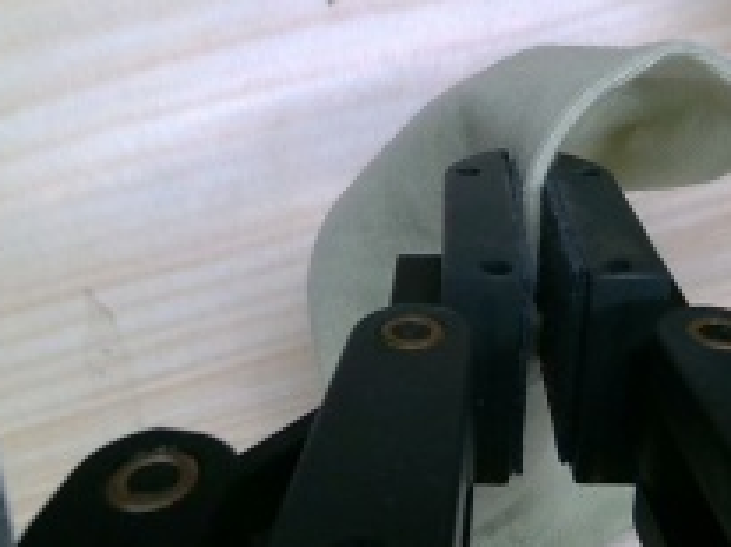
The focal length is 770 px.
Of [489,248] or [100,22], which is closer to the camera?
[489,248]

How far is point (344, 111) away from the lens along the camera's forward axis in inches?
7.75

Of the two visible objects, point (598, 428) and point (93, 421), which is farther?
point (93, 421)

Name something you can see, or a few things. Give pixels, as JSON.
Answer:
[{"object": "beige sock", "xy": [637, 121]}]

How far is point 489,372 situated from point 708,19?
155 mm

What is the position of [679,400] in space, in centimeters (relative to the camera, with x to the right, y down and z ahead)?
(2.9, 1.2, 6.8)

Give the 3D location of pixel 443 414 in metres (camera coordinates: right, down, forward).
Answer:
(0.007, 0.012, 0.065)

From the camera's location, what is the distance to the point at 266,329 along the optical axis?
0.635 feet

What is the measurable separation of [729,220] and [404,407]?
0.153 m

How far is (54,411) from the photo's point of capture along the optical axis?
0.195 metres

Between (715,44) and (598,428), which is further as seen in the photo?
(715,44)

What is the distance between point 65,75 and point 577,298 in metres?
0.166

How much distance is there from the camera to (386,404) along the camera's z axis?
67 millimetres

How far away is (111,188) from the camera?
0.200 m

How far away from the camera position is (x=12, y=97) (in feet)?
0.668

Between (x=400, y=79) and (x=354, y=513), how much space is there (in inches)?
6.16

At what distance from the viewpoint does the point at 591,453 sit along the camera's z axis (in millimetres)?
85

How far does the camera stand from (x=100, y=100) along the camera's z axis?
0.202 meters
